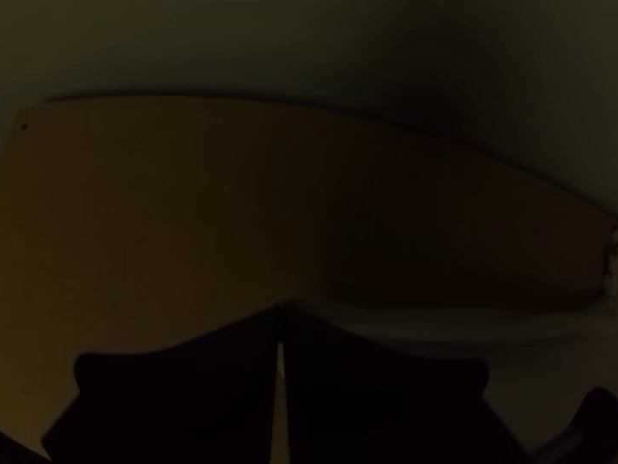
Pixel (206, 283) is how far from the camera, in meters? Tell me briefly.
Seen from the camera, pixel (206, 283) lies at a depth of 0.159 meters.
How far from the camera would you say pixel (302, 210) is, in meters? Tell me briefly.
In this image, the depth of pixel (302, 210) is roughly 0.183 meters.
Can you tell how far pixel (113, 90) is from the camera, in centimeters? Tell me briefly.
Relative to the camera, pixel (113, 90) sits at a depth of 19.8 centimeters.
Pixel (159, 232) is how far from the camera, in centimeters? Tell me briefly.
The estimated depth of pixel (159, 232) from the camera is 16.2 centimeters.
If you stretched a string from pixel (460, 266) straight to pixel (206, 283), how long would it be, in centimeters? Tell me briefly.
The Euclidean distance from pixel (460, 266) to pixel (206, 283) measures 17.1 centimeters.
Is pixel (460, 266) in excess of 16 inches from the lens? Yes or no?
No.
